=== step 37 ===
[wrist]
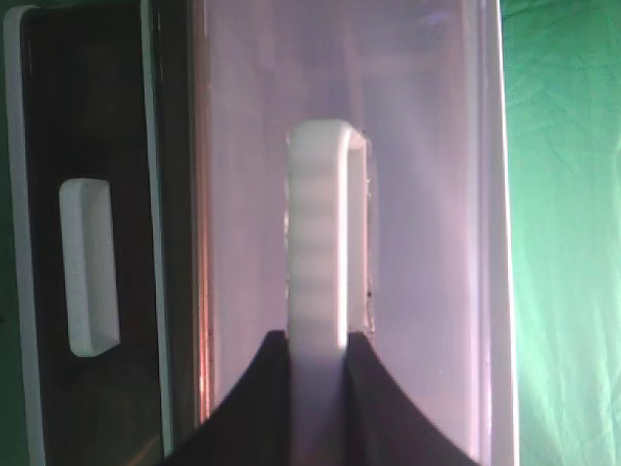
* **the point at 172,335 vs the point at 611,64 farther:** point at 611,64
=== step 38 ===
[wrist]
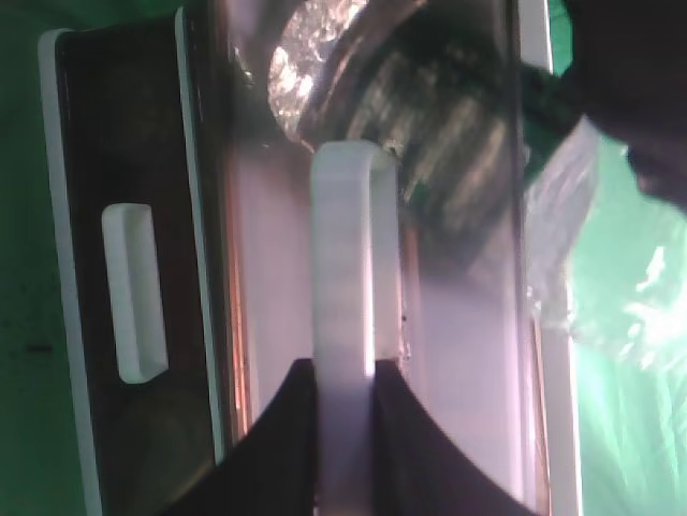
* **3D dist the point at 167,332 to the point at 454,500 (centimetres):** 29.0
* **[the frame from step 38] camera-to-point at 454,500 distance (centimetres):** 6.7
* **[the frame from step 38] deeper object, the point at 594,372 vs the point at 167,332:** point at 594,372
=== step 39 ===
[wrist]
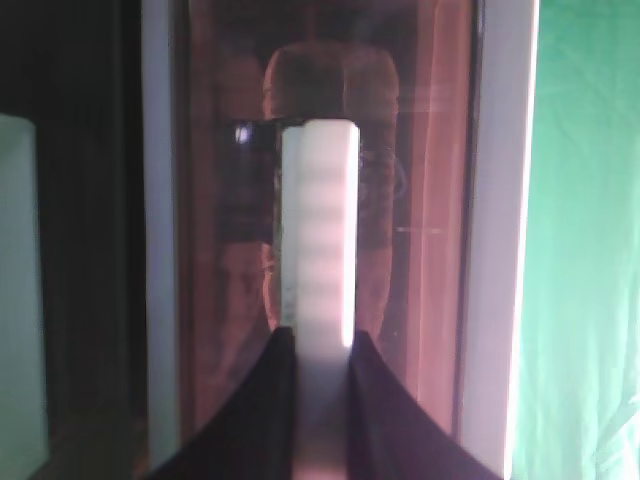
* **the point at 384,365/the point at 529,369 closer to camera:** point at 384,365
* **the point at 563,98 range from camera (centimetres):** 32.1
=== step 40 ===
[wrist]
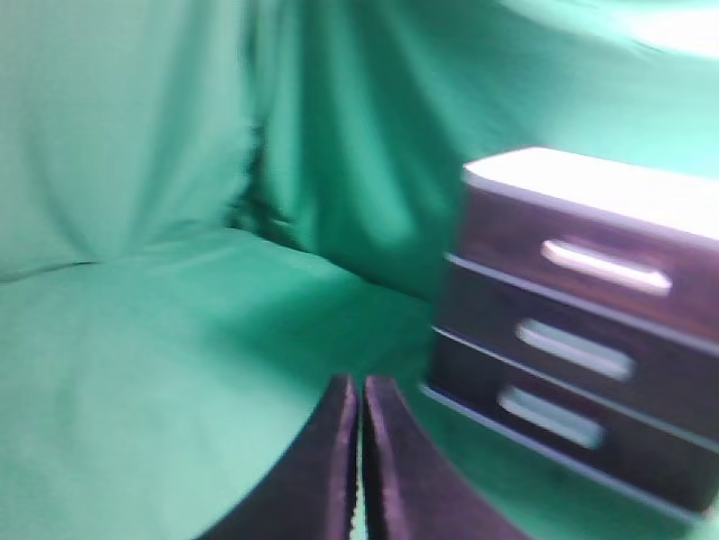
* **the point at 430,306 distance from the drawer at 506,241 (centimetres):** 37.8
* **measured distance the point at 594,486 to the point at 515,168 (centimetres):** 35.2
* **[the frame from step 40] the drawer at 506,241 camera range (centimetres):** 57.2
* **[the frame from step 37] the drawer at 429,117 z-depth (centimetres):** 27.7
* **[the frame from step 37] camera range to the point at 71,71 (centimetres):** 32.6
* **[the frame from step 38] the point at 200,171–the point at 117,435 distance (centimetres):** 18.0
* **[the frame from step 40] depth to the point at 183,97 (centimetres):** 92.6
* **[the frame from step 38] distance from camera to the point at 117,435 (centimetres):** 34.3
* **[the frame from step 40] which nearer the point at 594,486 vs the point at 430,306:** point at 594,486
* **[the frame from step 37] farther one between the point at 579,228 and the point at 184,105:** point at 579,228
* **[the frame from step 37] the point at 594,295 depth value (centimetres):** 45.2
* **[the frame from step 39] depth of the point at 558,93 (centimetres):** 32.2
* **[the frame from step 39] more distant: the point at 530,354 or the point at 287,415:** point at 530,354
